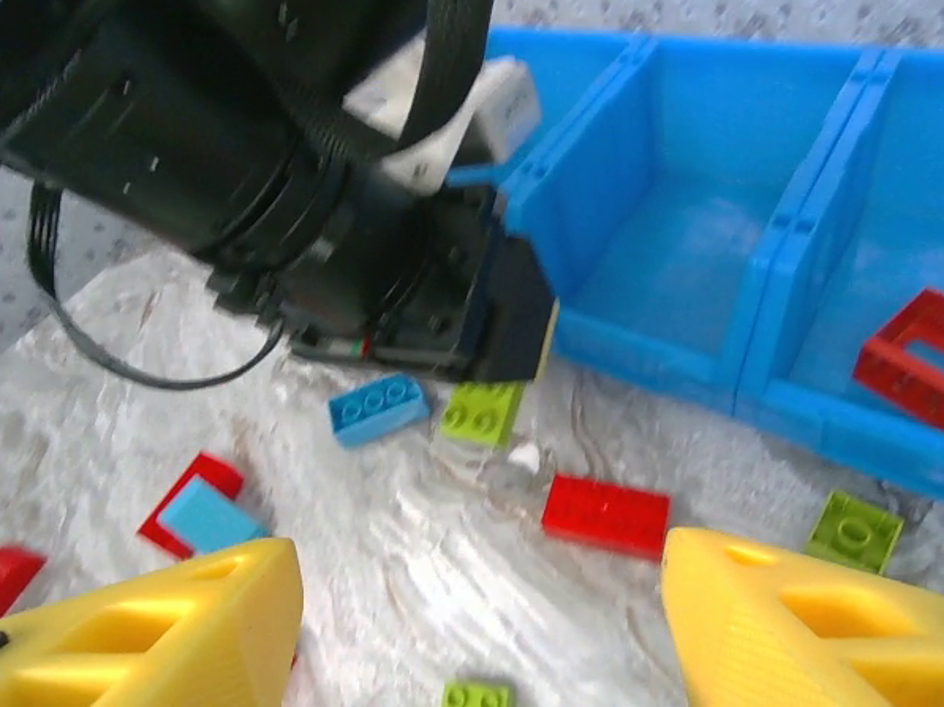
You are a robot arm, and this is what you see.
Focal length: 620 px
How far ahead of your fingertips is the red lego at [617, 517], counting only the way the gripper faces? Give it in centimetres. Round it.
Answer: 18 cm.
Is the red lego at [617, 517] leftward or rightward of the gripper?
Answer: Right.
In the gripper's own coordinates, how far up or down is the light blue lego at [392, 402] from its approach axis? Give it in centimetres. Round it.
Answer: Down by 15 cm.
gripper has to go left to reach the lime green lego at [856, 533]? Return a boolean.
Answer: False
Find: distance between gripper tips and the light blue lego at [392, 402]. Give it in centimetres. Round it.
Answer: 32 cm.
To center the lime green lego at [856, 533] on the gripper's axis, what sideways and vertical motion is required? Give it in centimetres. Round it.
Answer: Right by 18 cm, down by 14 cm.
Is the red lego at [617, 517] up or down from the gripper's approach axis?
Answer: Down.
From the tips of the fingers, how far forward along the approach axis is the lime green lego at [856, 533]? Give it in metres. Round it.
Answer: 0.15 m.
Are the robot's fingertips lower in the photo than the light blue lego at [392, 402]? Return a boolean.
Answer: True.
